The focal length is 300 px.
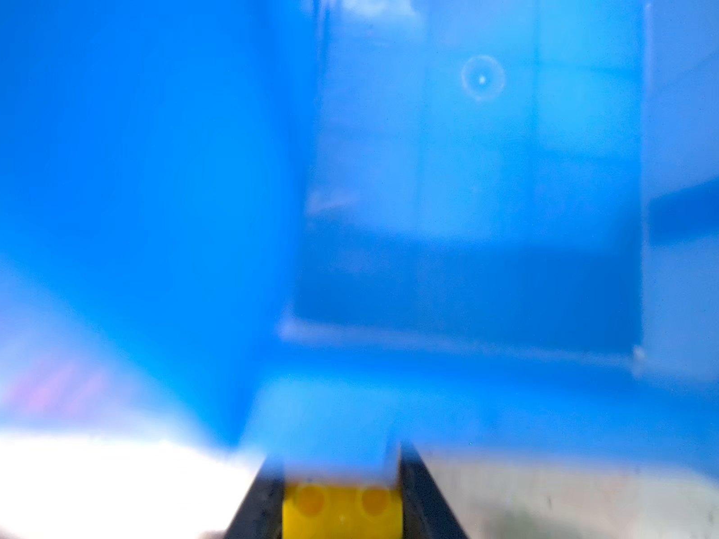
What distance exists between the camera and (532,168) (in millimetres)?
115

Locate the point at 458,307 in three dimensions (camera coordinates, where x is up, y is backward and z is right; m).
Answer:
(-0.013, -0.109, 0.034)

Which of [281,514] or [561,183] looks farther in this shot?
[561,183]

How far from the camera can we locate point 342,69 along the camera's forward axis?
0.359 feet

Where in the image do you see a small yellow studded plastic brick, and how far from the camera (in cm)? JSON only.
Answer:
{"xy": [342, 511], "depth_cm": 7.7}

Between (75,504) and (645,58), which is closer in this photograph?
(75,504)

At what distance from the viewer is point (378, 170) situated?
0.355ft

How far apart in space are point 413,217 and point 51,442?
148 mm

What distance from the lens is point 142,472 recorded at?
98mm

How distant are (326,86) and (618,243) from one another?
0.115 metres

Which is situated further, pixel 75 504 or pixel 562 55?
pixel 562 55

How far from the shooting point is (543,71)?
119mm

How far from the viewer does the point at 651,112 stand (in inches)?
4.74

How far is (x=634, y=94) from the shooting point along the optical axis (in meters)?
0.122

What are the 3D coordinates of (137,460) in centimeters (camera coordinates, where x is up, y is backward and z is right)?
(-6.3, -9.8, -7.8)

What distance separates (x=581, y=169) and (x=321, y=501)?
13.3 centimetres

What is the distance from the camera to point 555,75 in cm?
11.9

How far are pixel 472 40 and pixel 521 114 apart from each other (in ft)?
0.102
